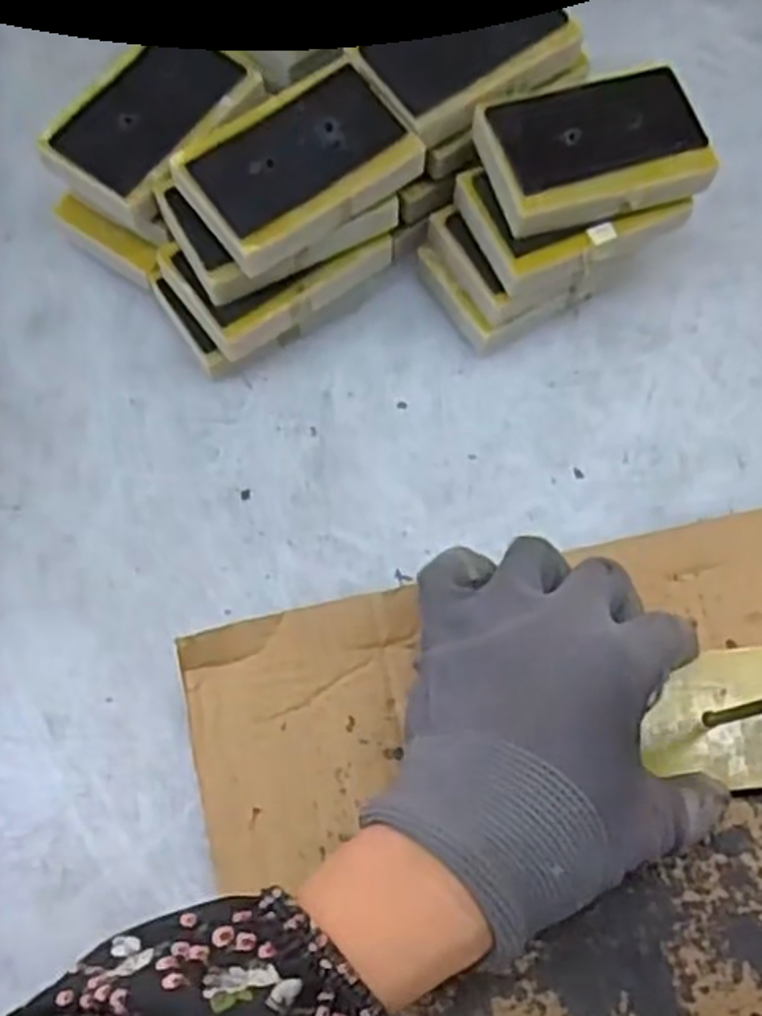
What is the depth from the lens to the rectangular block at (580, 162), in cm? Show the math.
Opposite edges: (489, 179), (700, 120)
Actual size across the view ≈ 8.3 cm
Size in the image = √((700 − 489)² + (179 − 120)²) = 219 px
Focal length ≈ 950 px
Depth = focal length × actual size ÷ size in the image = 950 × 8.3 ÷ 219 = 36.0 cm
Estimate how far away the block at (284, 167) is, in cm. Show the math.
Opposite edges: (207, 223), (391, 110)
Actual size across the view ≈ 8.0 cm
Size in the image = √((391 − 207)² + (223 − 110)²) = 216 px
Depth = focal length × actual size ÷ size in the image = 950 × 8.0 ÷ 216 = 35.2 cm
